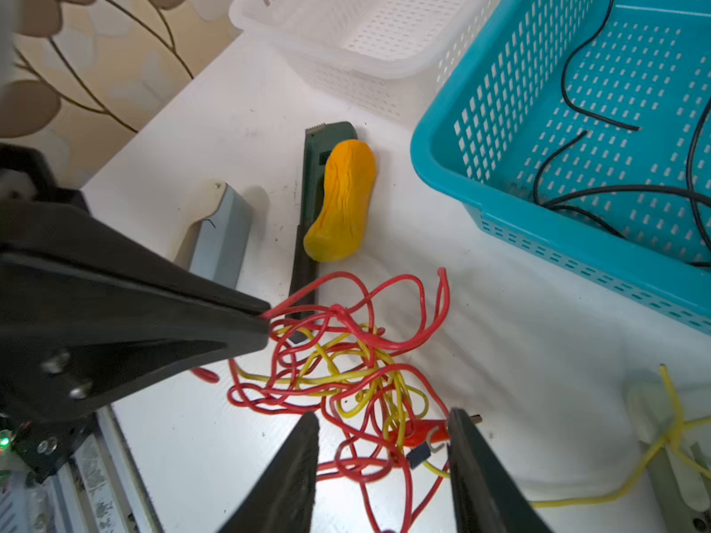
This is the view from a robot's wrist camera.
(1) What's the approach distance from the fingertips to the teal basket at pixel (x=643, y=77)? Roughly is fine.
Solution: 10 inches
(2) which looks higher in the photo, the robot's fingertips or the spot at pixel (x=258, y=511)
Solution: the robot's fingertips
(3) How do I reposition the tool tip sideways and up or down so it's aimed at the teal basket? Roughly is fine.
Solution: right 10 inches and up 4 inches
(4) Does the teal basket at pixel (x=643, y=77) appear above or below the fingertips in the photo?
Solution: above
